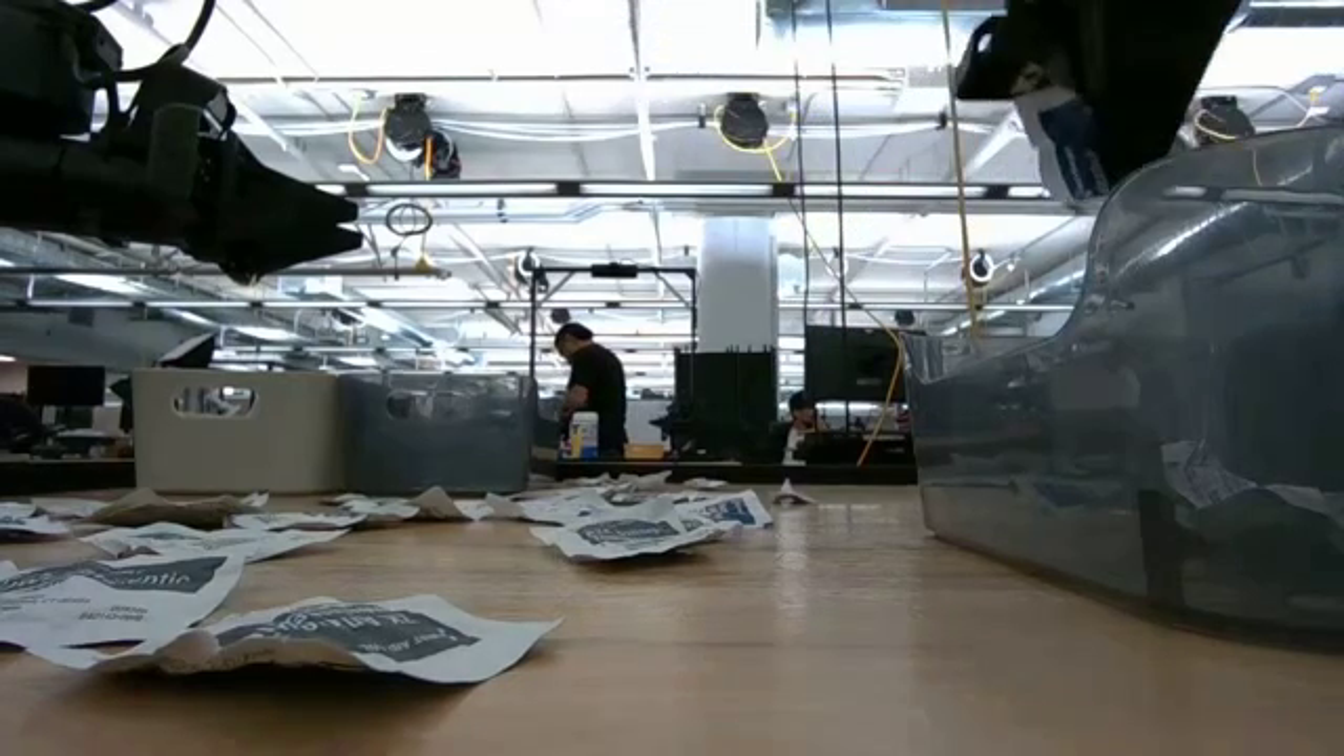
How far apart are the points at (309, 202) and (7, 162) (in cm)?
15.2
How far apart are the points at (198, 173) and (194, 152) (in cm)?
1.2
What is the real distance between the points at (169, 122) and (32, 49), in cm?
12.5
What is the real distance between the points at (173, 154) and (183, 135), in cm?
1.1
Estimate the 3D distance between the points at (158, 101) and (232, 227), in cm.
7.0
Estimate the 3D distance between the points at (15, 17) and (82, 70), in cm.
3.5
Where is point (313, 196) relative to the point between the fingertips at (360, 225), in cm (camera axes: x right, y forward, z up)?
-0.7, -4.7, 0.8
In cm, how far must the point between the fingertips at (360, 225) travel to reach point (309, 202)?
4.9
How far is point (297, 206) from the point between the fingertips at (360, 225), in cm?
5.4
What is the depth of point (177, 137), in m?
0.354
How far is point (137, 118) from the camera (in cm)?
40.9
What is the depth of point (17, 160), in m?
0.382
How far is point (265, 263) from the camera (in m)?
0.479
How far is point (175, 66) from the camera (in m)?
0.417
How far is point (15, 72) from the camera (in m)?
0.386
